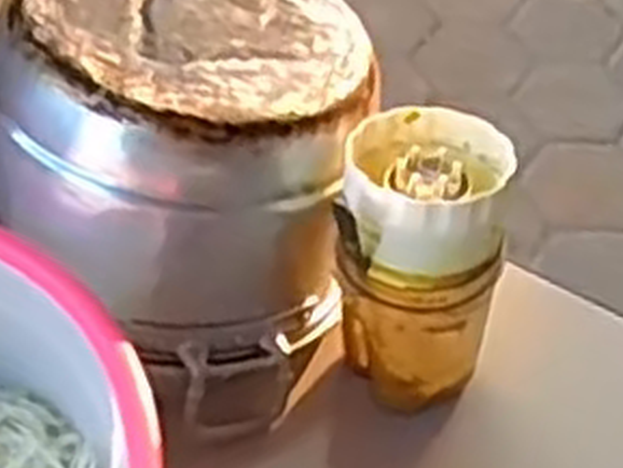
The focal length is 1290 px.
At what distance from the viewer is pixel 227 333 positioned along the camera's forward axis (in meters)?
0.71

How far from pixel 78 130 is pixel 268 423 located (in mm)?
195

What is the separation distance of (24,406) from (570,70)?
1824 mm

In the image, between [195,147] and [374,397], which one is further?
[374,397]

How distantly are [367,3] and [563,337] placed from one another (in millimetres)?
1812

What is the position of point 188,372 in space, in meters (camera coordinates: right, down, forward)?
(-0.065, 0.073, 0.696)

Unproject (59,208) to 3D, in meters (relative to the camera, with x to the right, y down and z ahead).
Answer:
(-0.134, -0.014, 0.690)

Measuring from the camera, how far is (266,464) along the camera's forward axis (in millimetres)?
717

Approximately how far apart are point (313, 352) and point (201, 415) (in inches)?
3.21

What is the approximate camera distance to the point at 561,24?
243.6cm

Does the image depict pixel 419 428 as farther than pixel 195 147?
Yes

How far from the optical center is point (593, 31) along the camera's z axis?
7.972 ft

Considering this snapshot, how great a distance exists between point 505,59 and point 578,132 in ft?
0.71

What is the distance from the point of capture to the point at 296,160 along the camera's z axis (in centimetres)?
66.3

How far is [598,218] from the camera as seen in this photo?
2.11 m

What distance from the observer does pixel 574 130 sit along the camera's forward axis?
7.383 feet

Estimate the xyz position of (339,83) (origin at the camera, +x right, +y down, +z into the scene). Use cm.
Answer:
(1.5, -8.1, 68.6)

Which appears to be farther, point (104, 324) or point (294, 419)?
point (294, 419)

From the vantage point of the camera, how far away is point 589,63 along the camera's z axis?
2.37 metres

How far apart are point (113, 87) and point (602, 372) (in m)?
0.33

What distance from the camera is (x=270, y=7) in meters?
0.72
